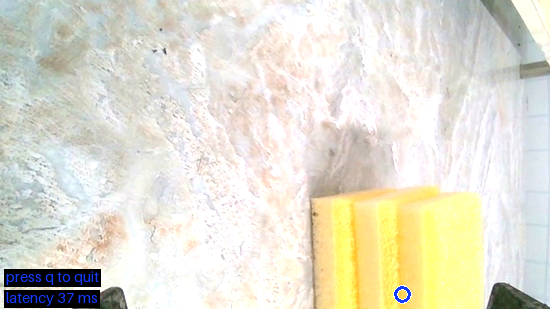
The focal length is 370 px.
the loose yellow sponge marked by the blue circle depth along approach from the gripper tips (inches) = 2.9
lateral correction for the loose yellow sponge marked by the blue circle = right
